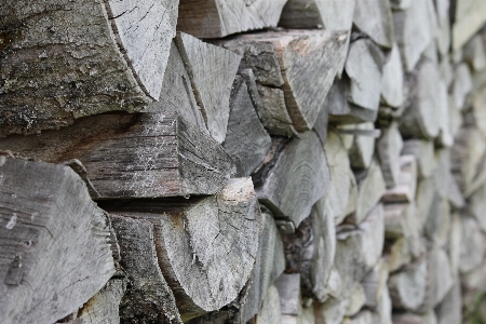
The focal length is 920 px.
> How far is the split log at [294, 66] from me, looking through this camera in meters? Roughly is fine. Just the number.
1.2
